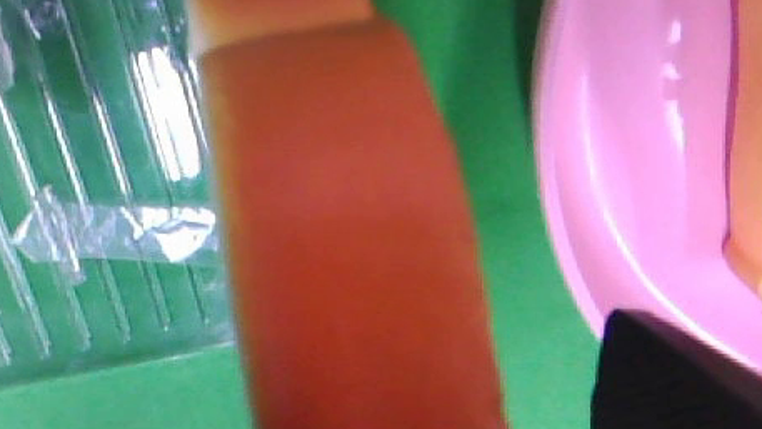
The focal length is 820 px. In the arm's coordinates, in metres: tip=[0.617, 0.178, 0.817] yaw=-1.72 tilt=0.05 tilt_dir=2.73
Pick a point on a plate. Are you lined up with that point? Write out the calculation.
Plate: at (631, 85)
Going straight down, the gripper lands at: (266, 147)
Gap right in the picture ≈ 0.083 m
Gap up in the picture ≈ 0.019 m
Picture right, in the arm's axes = (cos(yaw), sin(yaw)) = (cos(-1.72), sin(-1.72)) = (-0.149, -0.989)
Picture up, in the arm's axes = (-sin(yaw), cos(yaw)) = (0.989, -0.149)
Move = gap right × picture right + gap up × picture up = 0.083 × (-0.149, -0.989) + 0.019 × (0.989, -0.149) = (0.006, -0.085) m
Goal = tip + move = (0.617, 0.178) + (0.006, -0.085) = (0.623, 0.093) m
Distance to move = √(0.006² + (-0.085)²) = 0.085 m
Lined up (within 0.02 m)? 0.085 ≥ 0.02, so no
